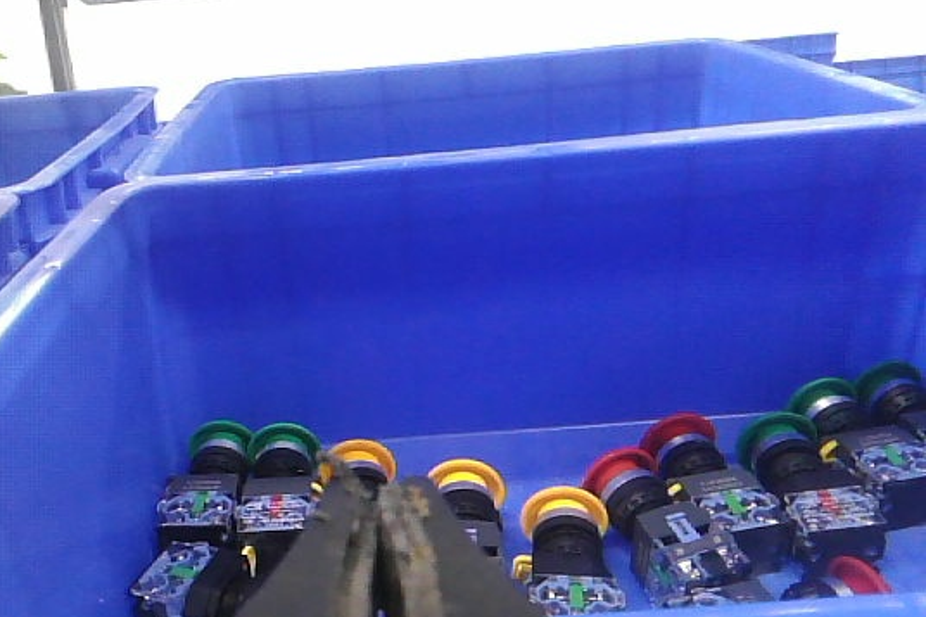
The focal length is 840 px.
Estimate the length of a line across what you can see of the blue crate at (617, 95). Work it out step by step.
Real size: about 42.0 cm
Opposite edges: (161, 133), (850, 77)
Apparent size = sqrt((850 - 161)^2 + (133 - 77)^2) = 691 px
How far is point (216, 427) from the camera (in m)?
0.437
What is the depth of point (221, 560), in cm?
35.5
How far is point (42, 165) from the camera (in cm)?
70.9
